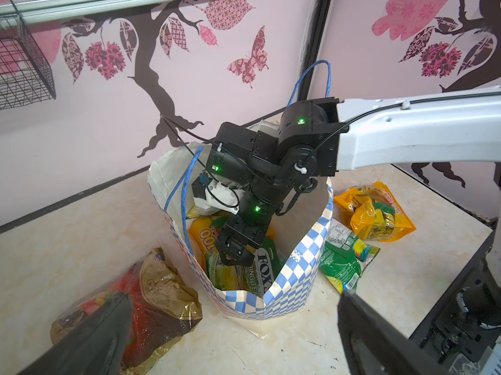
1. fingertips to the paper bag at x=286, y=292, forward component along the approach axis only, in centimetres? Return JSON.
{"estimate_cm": 10.3}
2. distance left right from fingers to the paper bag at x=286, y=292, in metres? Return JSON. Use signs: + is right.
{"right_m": 0.064}
